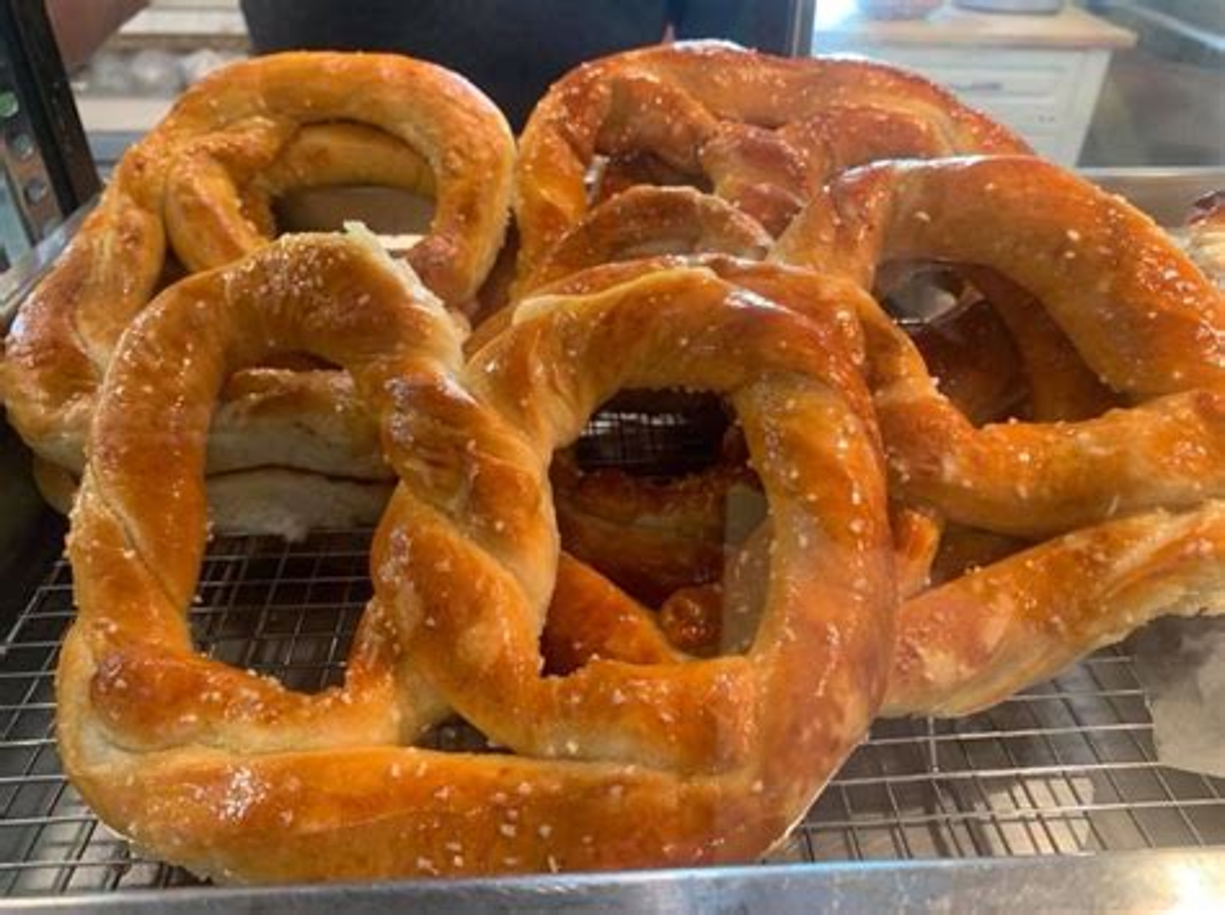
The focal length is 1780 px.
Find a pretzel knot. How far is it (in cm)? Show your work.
Pixel: (469, 585)
Edges: (73, 631), (887, 554)
Span in pixels = √((887 - 73)² + (631 - 554)²) = 818 px
Actual span ≈ 15.5 cm
Distance = focal length × actual span / span in pixels = 1780 × 15.5 / 818 = 33.7 cm
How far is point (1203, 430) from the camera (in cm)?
36.3
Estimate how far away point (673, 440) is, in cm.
44.5
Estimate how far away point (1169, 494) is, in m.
0.36
